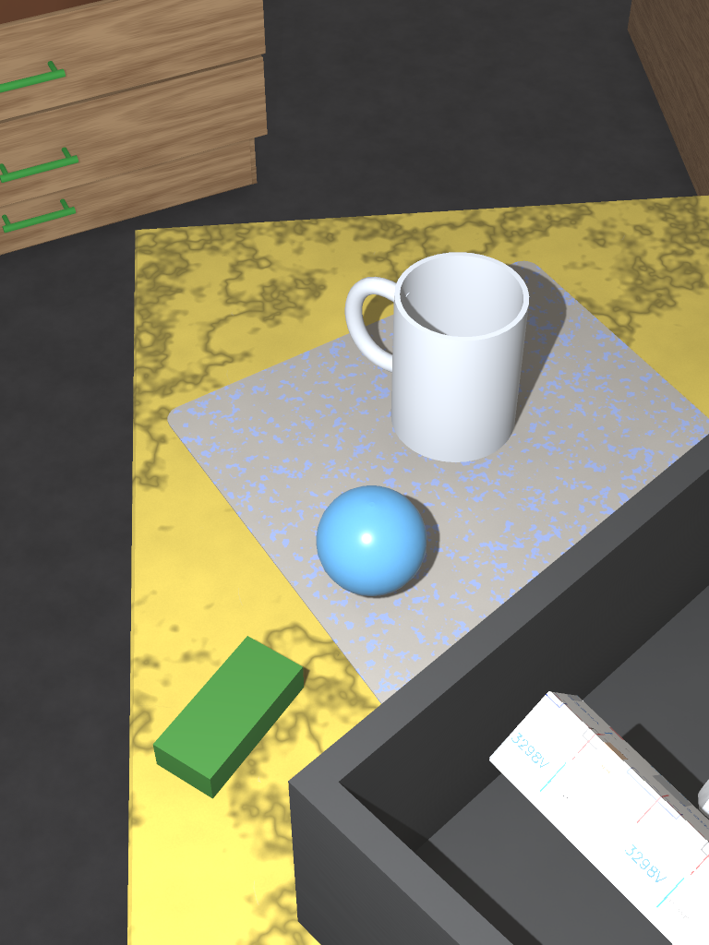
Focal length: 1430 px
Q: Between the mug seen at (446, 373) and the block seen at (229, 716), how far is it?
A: 21.6 centimetres
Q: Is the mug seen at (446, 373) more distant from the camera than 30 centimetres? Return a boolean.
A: True
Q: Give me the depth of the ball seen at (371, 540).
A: 70.3 centimetres
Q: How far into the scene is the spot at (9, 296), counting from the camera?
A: 218.2 centimetres
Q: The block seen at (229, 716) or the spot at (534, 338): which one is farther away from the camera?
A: The spot at (534, 338)
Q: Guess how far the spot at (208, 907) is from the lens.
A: 62.9 centimetres
